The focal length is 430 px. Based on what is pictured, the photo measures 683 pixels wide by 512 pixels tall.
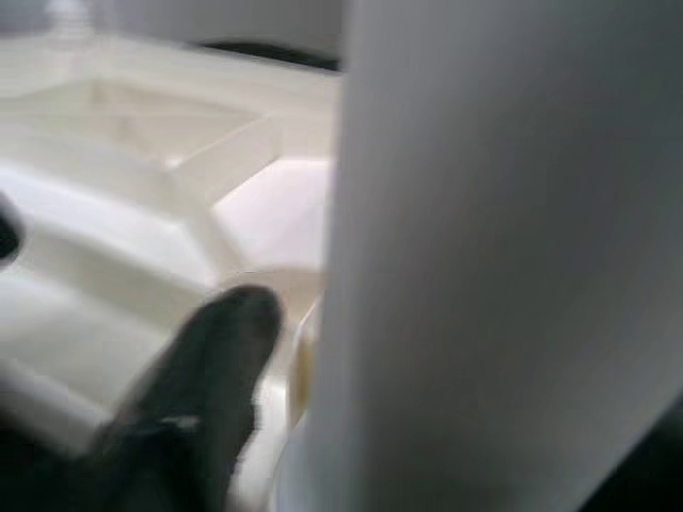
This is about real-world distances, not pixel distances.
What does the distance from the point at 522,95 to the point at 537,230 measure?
1.6 centimetres

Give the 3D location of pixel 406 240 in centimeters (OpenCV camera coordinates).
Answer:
(0.9, -0.2, 6.2)

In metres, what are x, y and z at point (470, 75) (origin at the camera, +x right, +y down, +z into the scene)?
(0.014, -0.020, 0.048)

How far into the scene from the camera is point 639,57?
1.66 inches

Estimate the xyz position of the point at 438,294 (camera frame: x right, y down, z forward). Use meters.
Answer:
(0.014, 0.006, 0.063)

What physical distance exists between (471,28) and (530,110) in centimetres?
1.1

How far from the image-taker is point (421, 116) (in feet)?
0.175

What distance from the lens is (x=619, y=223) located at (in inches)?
1.96

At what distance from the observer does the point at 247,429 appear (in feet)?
0.231

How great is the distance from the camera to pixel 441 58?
0.049 metres

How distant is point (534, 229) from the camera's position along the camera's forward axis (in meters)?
0.054

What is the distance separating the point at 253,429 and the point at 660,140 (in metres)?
0.071

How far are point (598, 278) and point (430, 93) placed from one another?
0.031 m

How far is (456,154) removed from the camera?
0.176 feet

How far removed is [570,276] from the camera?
55 mm

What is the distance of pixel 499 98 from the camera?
0.161ft

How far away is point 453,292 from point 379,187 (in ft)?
0.060
